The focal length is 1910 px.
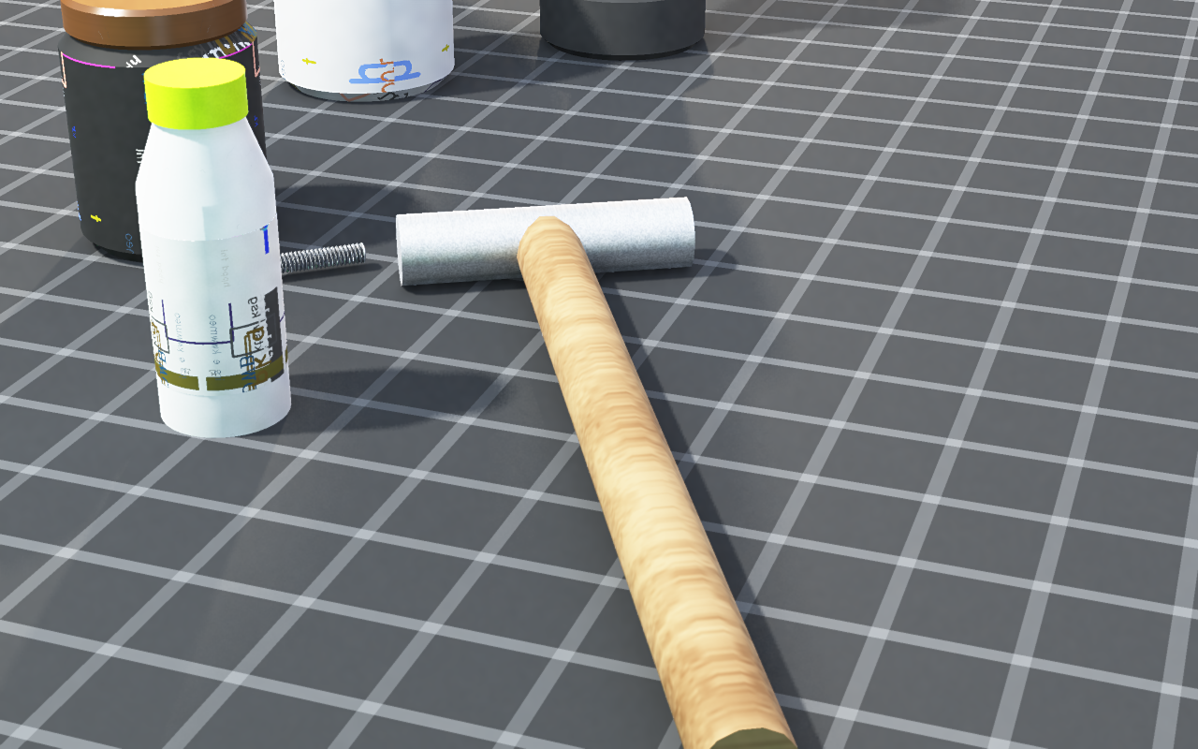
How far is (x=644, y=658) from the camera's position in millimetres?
501

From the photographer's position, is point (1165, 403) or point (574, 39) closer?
point (1165, 403)

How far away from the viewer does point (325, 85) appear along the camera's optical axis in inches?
35.73

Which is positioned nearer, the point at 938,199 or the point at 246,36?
the point at 246,36

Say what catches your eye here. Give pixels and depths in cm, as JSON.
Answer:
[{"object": "hammer", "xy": [620, 437], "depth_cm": 55.8}]

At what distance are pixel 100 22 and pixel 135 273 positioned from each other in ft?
0.313

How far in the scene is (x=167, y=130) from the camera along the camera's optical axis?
57.4cm

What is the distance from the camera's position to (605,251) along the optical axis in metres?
0.714

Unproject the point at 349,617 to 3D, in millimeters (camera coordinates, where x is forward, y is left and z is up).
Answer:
(518, 68, -66)

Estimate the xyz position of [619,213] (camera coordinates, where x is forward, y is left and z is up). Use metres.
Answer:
(0.717, -0.008, 0.060)

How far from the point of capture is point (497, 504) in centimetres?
57.3

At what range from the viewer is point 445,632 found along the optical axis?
51.2cm

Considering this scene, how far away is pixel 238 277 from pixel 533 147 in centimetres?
28.9

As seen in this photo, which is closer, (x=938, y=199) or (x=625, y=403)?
(x=625, y=403)

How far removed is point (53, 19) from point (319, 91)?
0.217 metres

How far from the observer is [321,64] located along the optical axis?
903 mm

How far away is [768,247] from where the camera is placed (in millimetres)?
752

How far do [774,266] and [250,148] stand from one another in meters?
0.232
